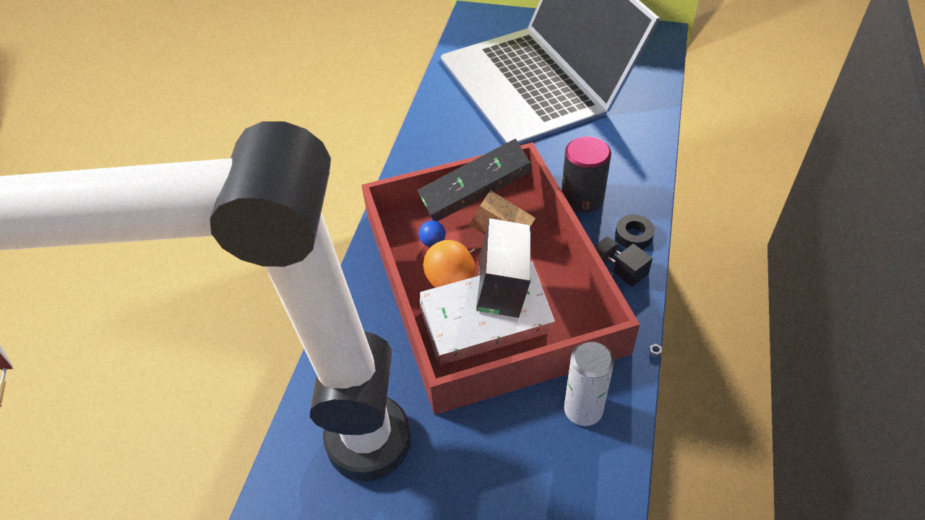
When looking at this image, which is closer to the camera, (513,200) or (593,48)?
(513,200)

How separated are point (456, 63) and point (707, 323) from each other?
3.082 feet

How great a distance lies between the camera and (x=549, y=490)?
0.963 meters

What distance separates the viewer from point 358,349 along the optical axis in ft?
2.660

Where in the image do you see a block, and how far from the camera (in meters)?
(632, 265), 1.145 meters

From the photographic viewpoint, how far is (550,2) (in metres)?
1.544

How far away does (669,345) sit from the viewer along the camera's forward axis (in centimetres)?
188.8

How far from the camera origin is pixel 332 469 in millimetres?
991

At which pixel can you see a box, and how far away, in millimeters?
(504, 268), 1017 millimeters

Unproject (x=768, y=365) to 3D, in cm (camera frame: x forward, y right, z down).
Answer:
(184.2, 75.0, 25.8)

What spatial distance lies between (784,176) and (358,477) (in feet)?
5.831

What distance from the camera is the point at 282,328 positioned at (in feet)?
6.440

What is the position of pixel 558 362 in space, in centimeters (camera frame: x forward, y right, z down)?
(104.0, 13.3, 14.2)

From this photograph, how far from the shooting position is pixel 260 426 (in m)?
1.782

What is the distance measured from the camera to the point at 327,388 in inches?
33.39

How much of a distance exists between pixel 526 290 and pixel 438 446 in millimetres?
241

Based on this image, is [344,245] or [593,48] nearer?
[593,48]

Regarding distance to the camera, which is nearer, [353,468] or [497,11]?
[353,468]

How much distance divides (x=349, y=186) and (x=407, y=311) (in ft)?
4.256
